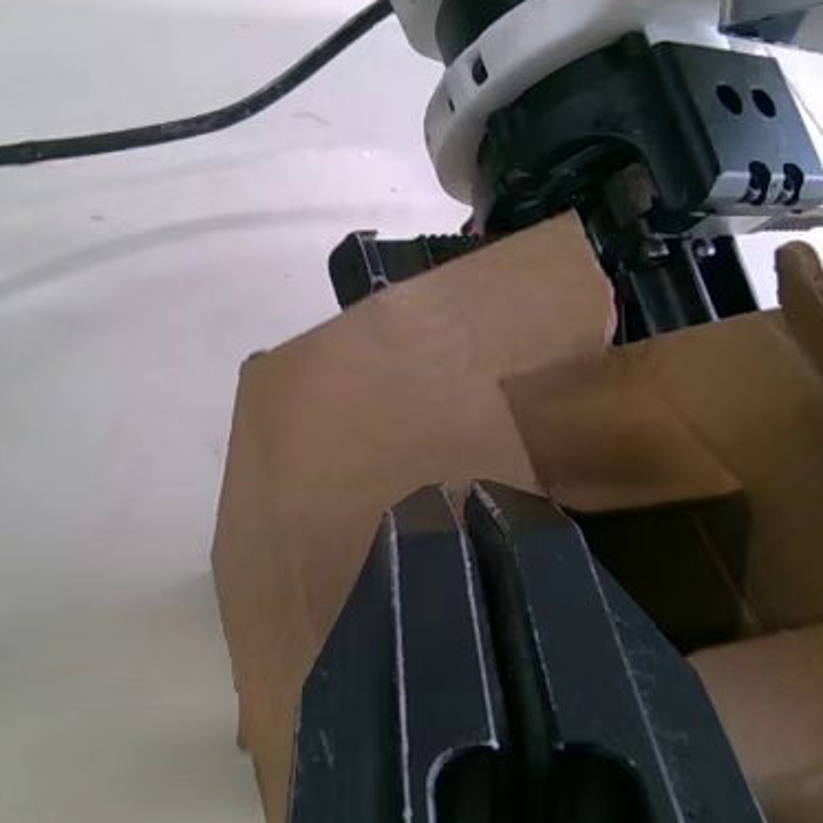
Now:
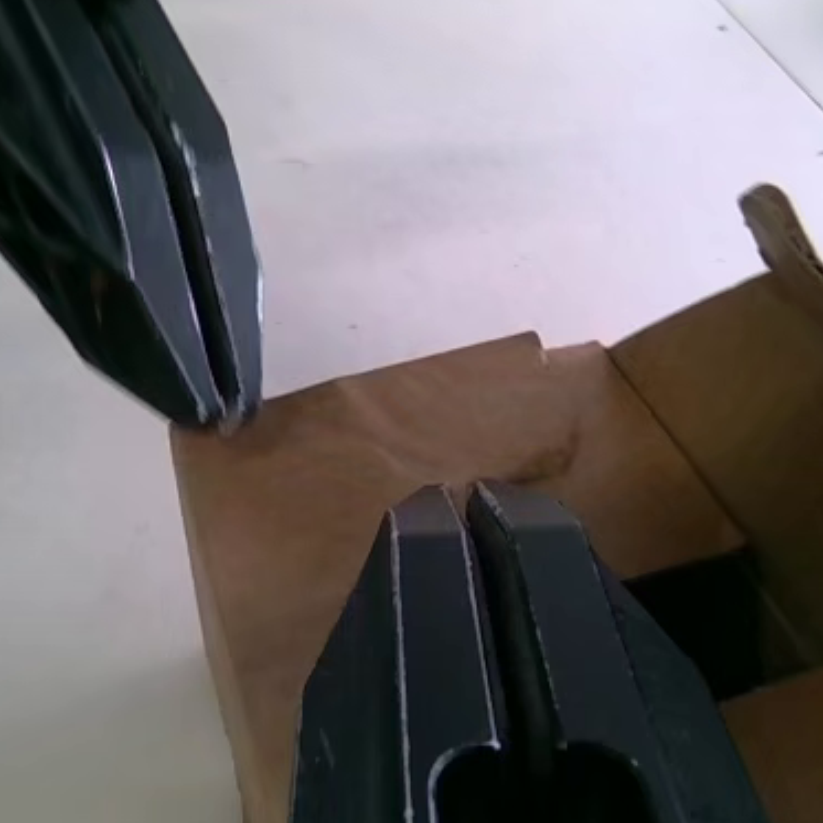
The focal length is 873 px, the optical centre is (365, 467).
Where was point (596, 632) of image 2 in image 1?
on the gripper
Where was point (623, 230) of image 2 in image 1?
hidden
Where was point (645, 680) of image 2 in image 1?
on the gripper
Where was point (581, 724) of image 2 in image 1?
on the gripper
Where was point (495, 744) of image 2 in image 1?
on the gripper
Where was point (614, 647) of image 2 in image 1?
on the gripper
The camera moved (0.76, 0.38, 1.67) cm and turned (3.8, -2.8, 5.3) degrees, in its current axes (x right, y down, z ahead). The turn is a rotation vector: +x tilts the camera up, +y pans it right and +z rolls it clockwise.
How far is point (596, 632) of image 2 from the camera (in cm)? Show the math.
In image 1: it moves with the camera, so can't triangulate
Depth ~ 7.1 cm
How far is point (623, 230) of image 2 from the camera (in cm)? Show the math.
In image 1: hidden, so can't triangulate
Depth ~ 25.0 cm
